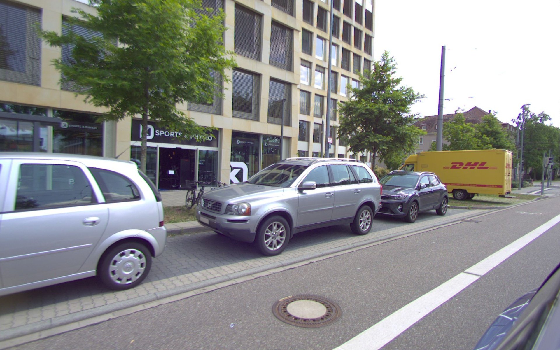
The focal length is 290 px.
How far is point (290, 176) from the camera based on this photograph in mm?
7436

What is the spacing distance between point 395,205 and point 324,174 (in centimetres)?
341

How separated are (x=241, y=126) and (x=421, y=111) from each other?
33.3 feet

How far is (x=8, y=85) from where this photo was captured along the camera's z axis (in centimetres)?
1090

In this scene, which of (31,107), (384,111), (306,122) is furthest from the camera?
(306,122)

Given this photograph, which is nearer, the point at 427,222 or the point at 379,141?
the point at 427,222

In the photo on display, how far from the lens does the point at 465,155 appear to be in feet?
53.8

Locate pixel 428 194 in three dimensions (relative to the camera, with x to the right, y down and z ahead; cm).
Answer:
(492, 72, 937)

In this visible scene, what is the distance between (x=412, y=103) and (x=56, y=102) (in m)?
16.6

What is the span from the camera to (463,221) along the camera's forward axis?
9603 mm

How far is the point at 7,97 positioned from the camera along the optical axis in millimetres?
10930

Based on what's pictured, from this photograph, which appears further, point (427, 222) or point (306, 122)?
point (306, 122)

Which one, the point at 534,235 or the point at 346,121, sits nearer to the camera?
the point at 534,235

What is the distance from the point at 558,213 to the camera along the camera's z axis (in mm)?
11538

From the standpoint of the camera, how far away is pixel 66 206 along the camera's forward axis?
3175mm

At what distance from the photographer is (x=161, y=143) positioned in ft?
49.3

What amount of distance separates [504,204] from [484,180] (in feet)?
5.06

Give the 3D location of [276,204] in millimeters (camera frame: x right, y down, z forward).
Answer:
(9, 555, 5130)

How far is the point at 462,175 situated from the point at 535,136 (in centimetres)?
6412

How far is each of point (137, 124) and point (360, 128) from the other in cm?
1253

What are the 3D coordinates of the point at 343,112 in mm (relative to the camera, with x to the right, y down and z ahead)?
(3808, -3244, 16470)

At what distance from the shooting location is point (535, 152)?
61.3m

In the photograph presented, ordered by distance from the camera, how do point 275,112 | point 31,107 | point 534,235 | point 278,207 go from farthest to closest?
point 275,112
point 31,107
point 534,235
point 278,207
